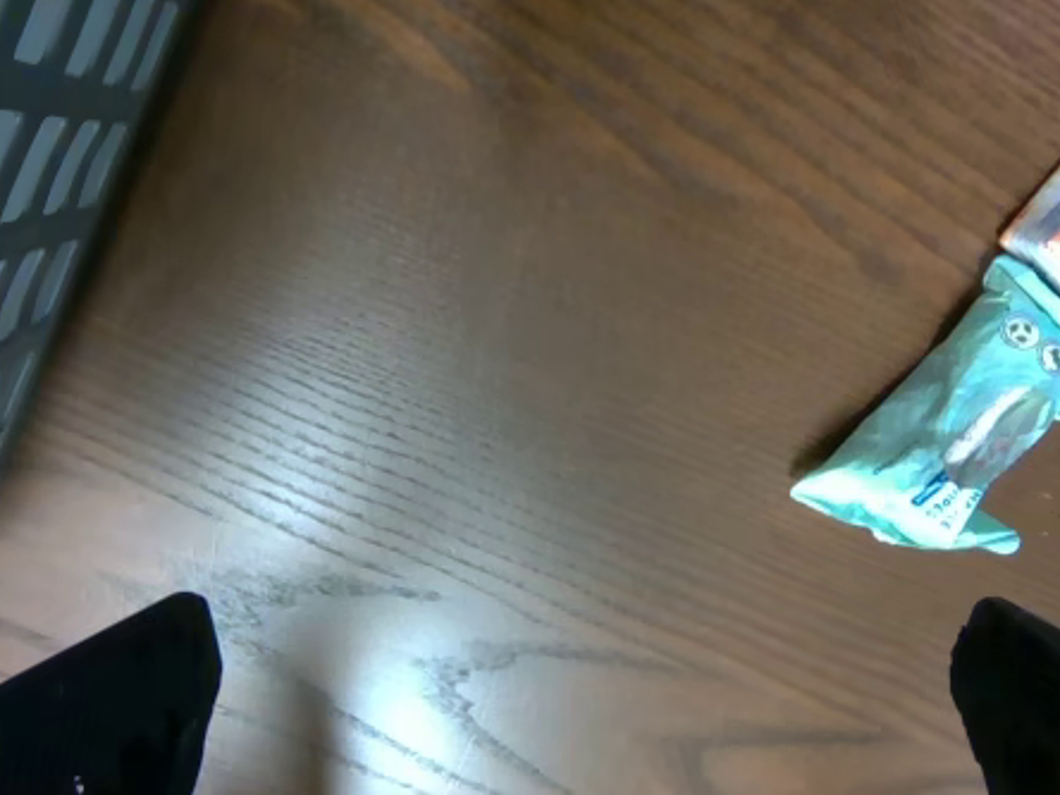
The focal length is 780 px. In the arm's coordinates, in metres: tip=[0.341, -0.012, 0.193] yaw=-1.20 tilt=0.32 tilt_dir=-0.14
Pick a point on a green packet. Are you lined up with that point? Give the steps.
Green packet: at (1022, 368)
Spot straight below the gripper: (493, 360)
Offset right in the picture: about 0.191 m
Offset up in the picture: about 0.001 m
Picture right, in the arm's axes = (cos(yaw), sin(yaw)) = (cos(-1.20), sin(-1.20)) = (0.362, -0.932)
Picture up, in the arm's axes = (-sin(yaw), cos(yaw)) = (0.932, 0.362)
Move = offset right * picture right + offset up * picture up = 0.191 * (0.362, -0.932) + 0.001 * (0.932, 0.362) = (0.070, -0.178) m
New position = tip + move = (0.341, -0.012) + (0.070, -0.178) = (0.411, -0.190) m
Distance to move = sqrt(0.070^2 + (-0.178)^2) = 0.191 m
Lined up (within 0.02 m)? 0.191 >= 0.02, so no
